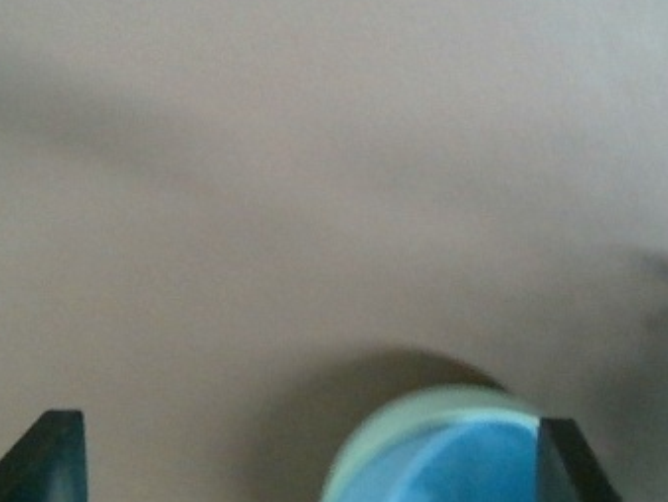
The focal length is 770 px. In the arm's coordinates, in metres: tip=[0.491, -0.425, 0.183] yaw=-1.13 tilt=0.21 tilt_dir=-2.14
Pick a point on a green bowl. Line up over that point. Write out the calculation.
Green bowl: at (431, 404)
Spot straight below the gripper: (289, 201)
Gap right in the picture ≈ 0.058 m
Gap up in the picture ≈ -0.088 m
Picture right, in the arm's axes = (cos(yaw), sin(yaw)) = (cos(-1.13), sin(-1.13)) = (0.427, -0.904)
Picture up, in the arm's axes = (-sin(yaw), cos(yaw)) = (0.904, 0.427)
Move = gap right × picture right + gap up × picture up = 0.058 × (0.427, -0.904) + (-0.088) × (0.904, 0.427) = (-0.055, -0.090) m
Target = tip + move = (0.491, -0.425) + (-0.055, -0.090) = (0.436, -0.515) m
Distance to move = √((-0.055)² + (-0.090)²) = 0.105 m
Lined up to begin with (within 0.02 m)? 0.105 ≥ 0.02, so no
